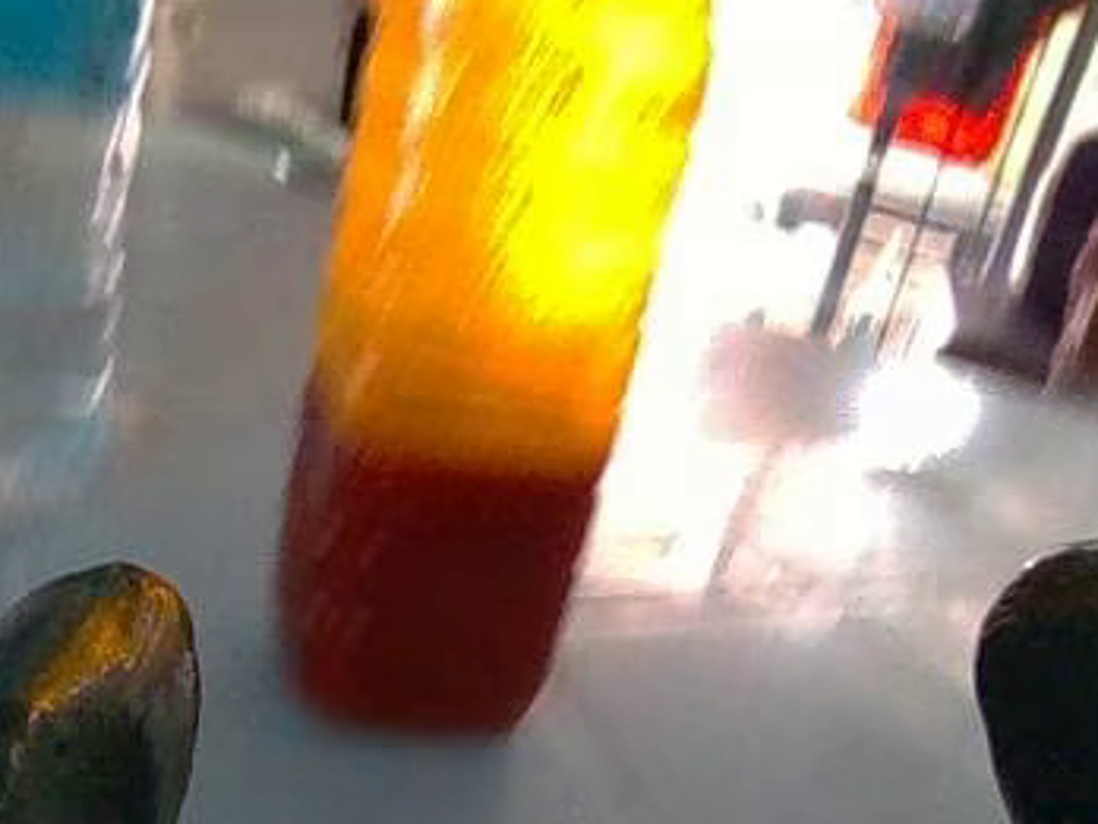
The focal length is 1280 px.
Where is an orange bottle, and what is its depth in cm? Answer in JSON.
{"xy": [503, 254], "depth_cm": 20.7}
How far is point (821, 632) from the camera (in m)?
0.347
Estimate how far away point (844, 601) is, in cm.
37.1
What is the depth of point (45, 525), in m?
0.300
